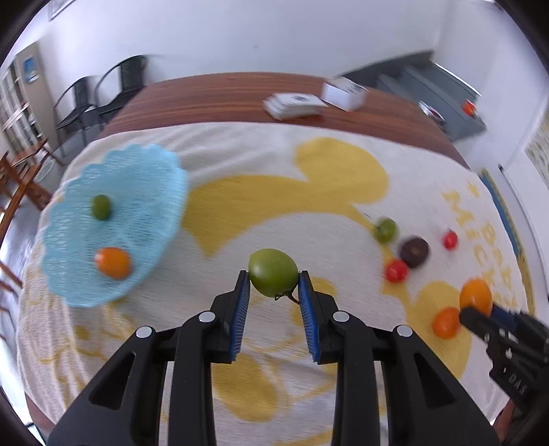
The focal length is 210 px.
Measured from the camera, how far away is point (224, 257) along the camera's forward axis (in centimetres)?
21.1

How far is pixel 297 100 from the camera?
1.241 ft

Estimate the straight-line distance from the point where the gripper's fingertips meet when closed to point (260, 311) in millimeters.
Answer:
70

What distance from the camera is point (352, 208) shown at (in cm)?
25.6

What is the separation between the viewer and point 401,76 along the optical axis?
128.2 cm

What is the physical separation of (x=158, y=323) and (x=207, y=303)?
55 mm

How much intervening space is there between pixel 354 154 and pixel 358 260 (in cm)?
19.0

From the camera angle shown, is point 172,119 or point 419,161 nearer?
point 419,161

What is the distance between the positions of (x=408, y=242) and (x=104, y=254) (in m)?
0.335

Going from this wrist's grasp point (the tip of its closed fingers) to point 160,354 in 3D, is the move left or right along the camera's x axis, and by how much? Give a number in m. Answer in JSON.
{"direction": "left", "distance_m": 0.042}

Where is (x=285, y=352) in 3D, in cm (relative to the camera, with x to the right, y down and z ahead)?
(1.2, 10.9, 15.6)

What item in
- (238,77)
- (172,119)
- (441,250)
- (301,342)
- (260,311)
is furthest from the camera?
(238,77)

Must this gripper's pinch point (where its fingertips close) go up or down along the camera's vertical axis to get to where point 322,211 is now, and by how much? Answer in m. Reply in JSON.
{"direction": "up", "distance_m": 0.051}

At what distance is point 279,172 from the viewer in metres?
0.280

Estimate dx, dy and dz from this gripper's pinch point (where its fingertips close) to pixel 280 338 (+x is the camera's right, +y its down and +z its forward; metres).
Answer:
(0.007, 0.065, 0.036)

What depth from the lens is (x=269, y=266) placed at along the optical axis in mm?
114

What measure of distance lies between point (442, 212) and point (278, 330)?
0.316 meters

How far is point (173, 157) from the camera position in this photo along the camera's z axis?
0.693 feet

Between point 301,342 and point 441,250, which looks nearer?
point 301,342

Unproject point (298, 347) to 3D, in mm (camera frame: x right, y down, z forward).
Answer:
(22, 104, 157)

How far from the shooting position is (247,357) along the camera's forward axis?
0.158m

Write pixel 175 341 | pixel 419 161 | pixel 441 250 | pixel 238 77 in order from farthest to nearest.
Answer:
1. pixel 238 77
2. pixel 419 161
3. pixel 441 250
4. pixel 175 341

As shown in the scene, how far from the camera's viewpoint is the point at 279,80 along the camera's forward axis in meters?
0.506

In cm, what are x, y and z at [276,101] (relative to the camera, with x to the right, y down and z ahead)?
(0.8, -25.1, 37.8)

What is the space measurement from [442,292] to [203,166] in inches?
14.42

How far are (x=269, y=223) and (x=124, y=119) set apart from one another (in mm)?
481

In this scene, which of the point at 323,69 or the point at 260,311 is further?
the point at 323,69
